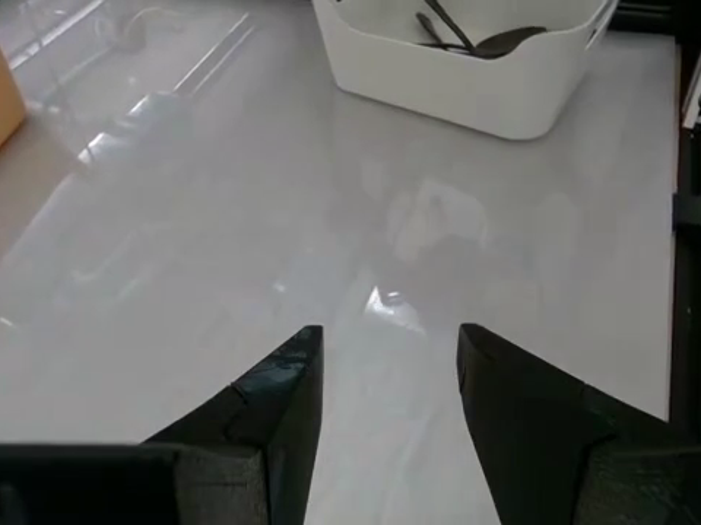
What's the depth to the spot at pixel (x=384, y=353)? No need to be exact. Roughly 26 centimeters.
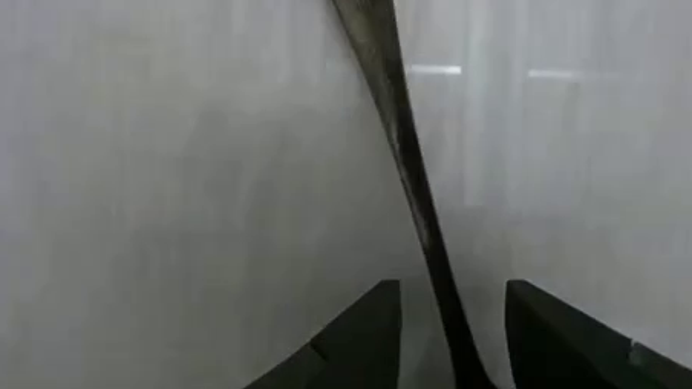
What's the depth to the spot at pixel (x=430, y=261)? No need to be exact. Roughly 10 centimeters.
